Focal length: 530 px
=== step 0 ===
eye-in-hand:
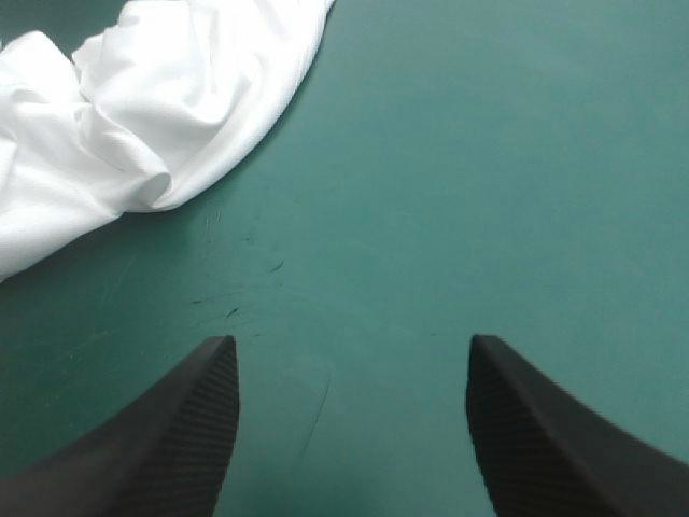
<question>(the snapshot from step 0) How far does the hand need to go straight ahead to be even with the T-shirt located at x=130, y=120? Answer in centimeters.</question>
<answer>roughly 16.3 centimeters</answer>
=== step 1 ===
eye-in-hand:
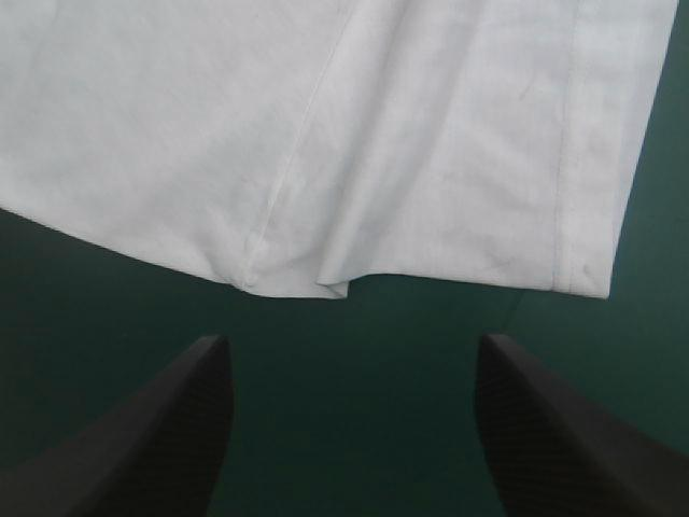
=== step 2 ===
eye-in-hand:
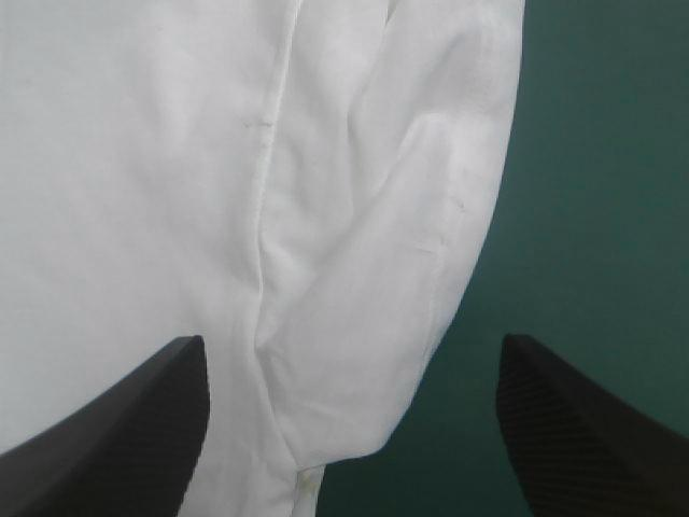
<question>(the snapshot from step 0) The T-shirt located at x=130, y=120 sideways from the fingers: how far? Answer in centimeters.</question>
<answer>left 10.7 centimeters</answer>
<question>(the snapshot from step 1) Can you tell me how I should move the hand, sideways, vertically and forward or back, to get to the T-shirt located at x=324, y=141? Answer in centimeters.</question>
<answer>left 1.0 centimeters, then up 3.0 centimeters, then forward 12.2 centimeters</answer>
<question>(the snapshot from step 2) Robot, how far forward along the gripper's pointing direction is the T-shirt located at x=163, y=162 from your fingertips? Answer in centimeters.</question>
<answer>roughly 11.0 centimeters</answer>
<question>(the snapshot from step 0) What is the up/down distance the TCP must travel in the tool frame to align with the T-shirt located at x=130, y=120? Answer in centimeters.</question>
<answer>up 3.2 centimeters</answer>
